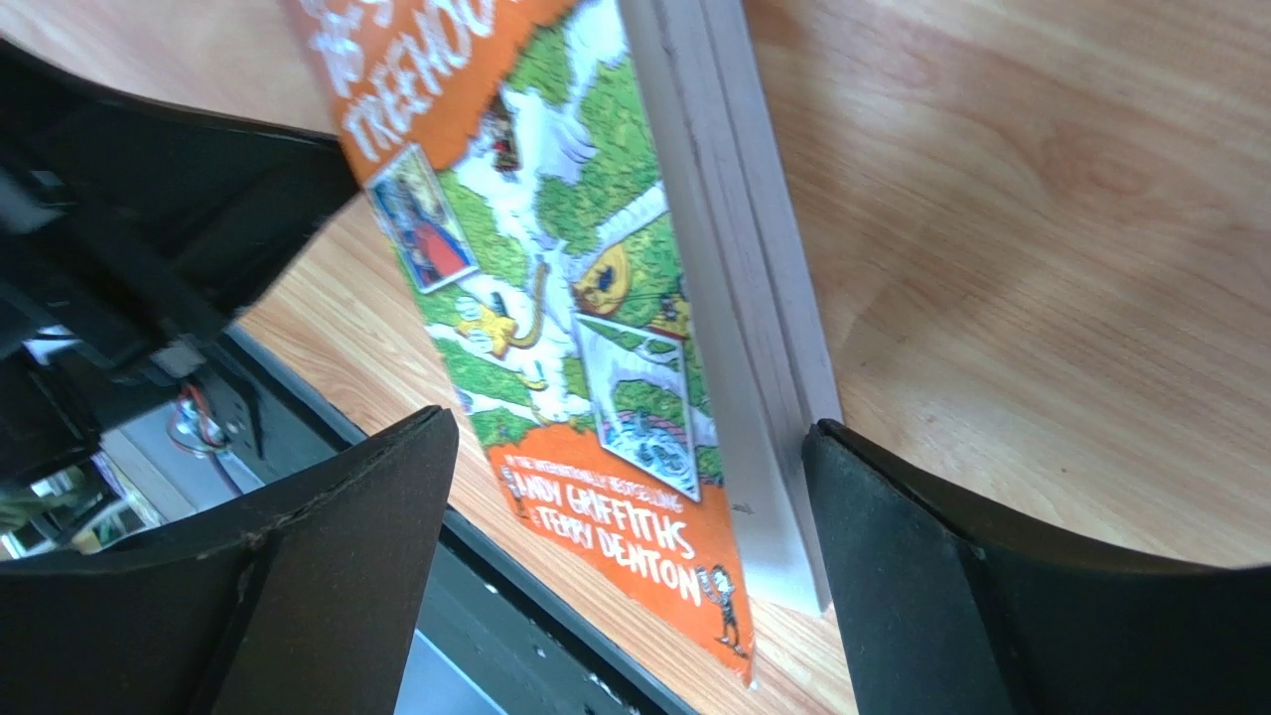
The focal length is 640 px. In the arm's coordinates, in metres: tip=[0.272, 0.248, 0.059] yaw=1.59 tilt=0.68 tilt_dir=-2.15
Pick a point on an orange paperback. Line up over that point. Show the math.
Orange paperback: at (488, 107)
Spot straight below the gripper: (640, 414)
Gap right in the image ≈ -0.043 m
Gap up in the image ≈ 0.066 m
Image right, in the arm's axes = (cos(yaw), sin(yaw)) = (cos(1.59), sin(1.59)) = (-0.019, 1.000)
Image up, in the arm's axes = (-sin(yaw), cos(yaw)) = (-1.000, -0.019)
Move = gap right × image right + gap up × image up = -0.043 × (-0.019, 1.000) + 0.066 × (-1.000, -0.019) = (-0.065, -0.044) m
Goal = tip + move = (0.272, 0.248) + (-0.065, -0.044) = (0.207, 0.204) m
Length of the move = √((-0.065)² + (-0.044)²) = 0.078 m
Lined up before moving (within 0.02 m)? 0.078 ≥ 0.02, so no
